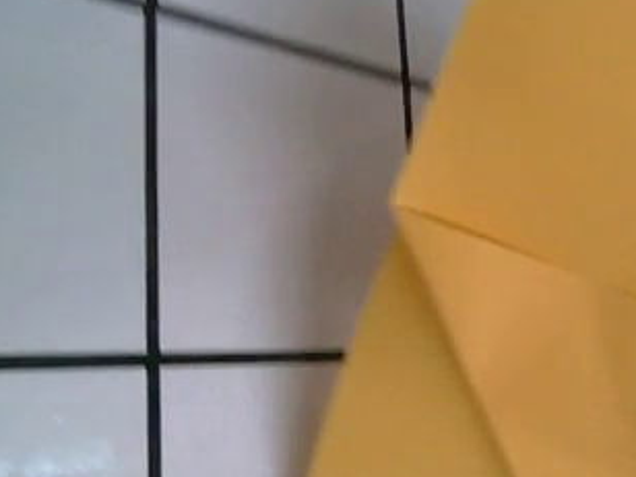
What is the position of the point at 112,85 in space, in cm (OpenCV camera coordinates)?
(-5.5, -4.1, 22.9)

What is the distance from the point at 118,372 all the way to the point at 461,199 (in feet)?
0.32

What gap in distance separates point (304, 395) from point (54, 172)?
0.09 metres

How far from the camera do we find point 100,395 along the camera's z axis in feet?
0.69

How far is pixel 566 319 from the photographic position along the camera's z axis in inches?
7.44

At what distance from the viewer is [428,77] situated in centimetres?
30.8

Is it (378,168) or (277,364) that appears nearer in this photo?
(277,364)

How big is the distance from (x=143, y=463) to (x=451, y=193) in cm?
10.4

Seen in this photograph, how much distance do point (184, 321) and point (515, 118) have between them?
0.341 ft

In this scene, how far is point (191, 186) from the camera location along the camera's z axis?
0.779ft

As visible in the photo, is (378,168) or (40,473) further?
(378,168)

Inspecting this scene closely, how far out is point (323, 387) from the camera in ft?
0.82

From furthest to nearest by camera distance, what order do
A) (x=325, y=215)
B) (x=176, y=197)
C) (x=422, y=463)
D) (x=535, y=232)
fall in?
1. (x=325, y=215)
2. (x=176, y=197)
3. (x=422, y=463)
4. (x=535, y=232)

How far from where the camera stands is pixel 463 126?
197mm

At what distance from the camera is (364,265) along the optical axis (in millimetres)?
271

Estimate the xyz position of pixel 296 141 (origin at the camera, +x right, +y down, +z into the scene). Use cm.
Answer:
(-0.6, -3.1, 26.3)

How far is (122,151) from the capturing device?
8.92 inches

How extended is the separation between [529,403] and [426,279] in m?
0.04

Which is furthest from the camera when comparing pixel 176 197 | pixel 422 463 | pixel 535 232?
pixel 176 197

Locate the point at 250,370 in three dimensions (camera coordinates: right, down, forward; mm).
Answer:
(-19, 38, 238)

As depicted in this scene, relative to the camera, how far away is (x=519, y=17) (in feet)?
0.64

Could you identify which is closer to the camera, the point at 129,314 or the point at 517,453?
the point at 517,453

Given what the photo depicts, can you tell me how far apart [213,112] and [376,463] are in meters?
0.11
